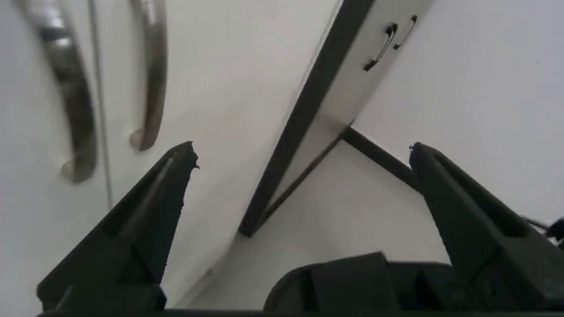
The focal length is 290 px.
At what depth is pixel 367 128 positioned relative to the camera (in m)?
1.070

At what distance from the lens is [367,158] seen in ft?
3.810

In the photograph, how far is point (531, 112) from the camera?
81.1 centimetres

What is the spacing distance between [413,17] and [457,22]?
155 millimetres

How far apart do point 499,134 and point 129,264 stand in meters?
1.074

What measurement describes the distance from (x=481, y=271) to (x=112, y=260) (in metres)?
0.099

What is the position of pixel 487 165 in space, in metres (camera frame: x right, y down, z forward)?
(0.678, 0.017, 0.928)

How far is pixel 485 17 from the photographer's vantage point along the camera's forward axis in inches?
30.14

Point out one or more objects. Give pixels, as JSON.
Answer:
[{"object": "handles", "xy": [151, 75]}]

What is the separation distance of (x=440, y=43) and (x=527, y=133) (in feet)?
1.217

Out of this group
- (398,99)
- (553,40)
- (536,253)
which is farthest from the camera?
(398,99)

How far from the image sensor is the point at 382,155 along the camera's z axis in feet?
3.574

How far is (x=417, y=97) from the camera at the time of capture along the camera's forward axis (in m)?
0.936

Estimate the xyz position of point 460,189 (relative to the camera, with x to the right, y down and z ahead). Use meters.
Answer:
(0.060, 0.010, 0.095)

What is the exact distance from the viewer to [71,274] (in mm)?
67

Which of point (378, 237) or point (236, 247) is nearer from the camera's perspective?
point (236, 247)

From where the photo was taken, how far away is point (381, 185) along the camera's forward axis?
1.096 m
